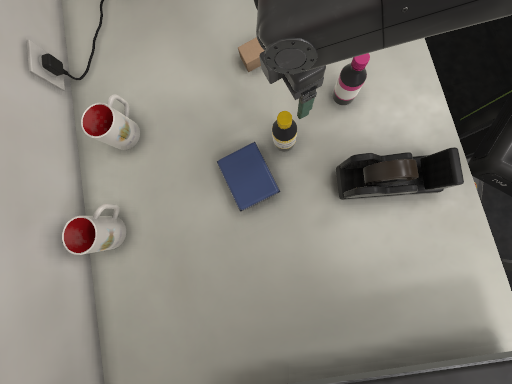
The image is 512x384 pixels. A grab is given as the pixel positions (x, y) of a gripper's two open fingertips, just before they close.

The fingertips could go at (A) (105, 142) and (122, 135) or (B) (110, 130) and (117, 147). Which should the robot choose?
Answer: B

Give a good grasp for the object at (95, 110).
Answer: [[98, 142], [117, 108]]

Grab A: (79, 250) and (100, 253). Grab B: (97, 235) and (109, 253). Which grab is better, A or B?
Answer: B

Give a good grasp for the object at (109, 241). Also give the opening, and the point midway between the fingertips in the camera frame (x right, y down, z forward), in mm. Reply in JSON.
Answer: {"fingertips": [[90, 214], [97, 253]], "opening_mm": 90, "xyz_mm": [-362, 93, 521]}

